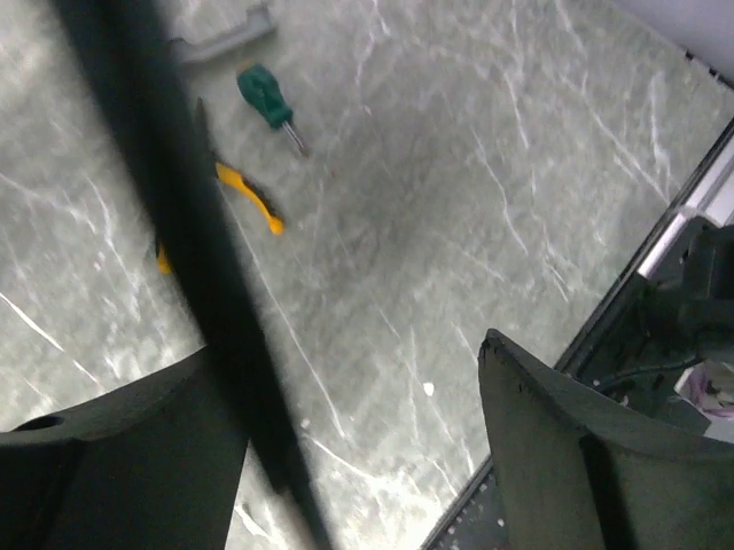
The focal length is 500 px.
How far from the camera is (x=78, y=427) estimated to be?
0.074 m

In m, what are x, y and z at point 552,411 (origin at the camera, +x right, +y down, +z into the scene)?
(0.032, 0.023, 0.083)

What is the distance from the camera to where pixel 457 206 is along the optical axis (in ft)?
1.483

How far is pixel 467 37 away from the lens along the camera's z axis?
490 mm

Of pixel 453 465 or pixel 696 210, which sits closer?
pixel 453 465

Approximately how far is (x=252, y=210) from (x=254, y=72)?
12.3 cm

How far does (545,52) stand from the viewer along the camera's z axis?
48.7 centimetres

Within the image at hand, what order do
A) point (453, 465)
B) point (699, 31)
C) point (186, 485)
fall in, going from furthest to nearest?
point (699, 31) → point (453, 465) → point (186, 485)

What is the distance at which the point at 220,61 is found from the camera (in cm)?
48.4

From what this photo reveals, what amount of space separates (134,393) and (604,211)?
0.453 meters

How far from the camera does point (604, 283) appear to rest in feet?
1.430

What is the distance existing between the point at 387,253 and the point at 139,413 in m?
0.366

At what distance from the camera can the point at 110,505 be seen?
0.071 m

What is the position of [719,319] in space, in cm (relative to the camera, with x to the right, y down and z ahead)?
(22.2, 2.8, 29.7)

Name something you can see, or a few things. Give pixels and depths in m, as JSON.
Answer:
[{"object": "table", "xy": [458, 172], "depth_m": 0.459}]

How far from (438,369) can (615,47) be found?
0.373 meters

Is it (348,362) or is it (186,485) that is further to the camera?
(348,362)

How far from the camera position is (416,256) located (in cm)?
44.2
